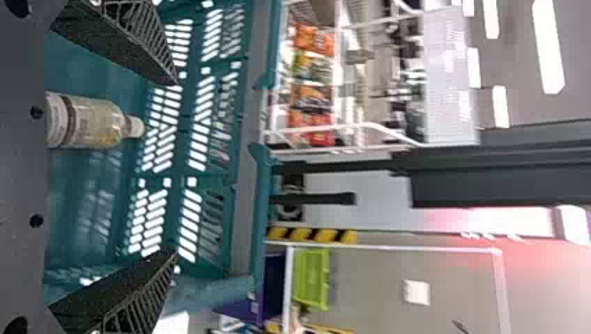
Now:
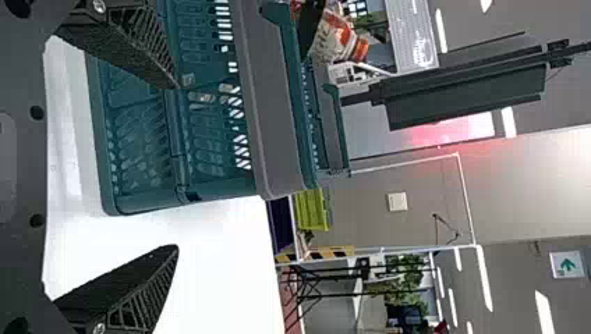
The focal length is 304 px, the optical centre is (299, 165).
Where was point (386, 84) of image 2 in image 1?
[410, 154]
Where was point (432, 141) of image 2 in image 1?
[466, 228]
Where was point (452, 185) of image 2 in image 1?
[487, 288]
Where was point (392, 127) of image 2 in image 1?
[415, 204]
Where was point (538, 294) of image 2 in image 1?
out of view
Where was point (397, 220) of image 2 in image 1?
[413, 315]
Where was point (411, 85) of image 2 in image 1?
[441, 160]
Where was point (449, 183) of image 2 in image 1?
[484, 283]
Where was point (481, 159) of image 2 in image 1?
[529, 262]
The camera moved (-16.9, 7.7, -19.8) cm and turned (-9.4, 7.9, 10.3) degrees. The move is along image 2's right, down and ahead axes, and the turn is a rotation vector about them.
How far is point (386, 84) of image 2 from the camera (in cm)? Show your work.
Match in image 1: (410, 154)
Lens distortion: small
Without the rotation = (410, 154) rotated by (9.4, -7.9, -10.3) degrees = (359, 89)
Parallax in x = 359 - 386 = -27 px
Pixels from centre = 359 - 299 = 60 px
Depth = (focal length · move right - pixels from centre · move ahead) / parallax = (304 · (-16.9) - 60 · (-19.8)) / (-27) = (-5137.6 - (-1188)) / (-27) = -3949.6 / (-27) = 146.3 cm
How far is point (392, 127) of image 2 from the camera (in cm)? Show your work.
Match in image 1: (415, 204)
Lens distortion: small
Without the rotation = (415, 204) rotated by (9.4, -7.9, -10.3) degrees = (369, 137)
Parallax in x = 369 - 392 = -23 px
Pixels from centre = 369 - 299 = 70 px
Depth = (focal length · move right - pixels from centre · move ahead) / parallax = (304 · (-16.9) - 70 · (-19.8)) / (-23) = (-5137.6 - (-1386)) / (-23) = -3751.6 / (-23) = 163.1 cm
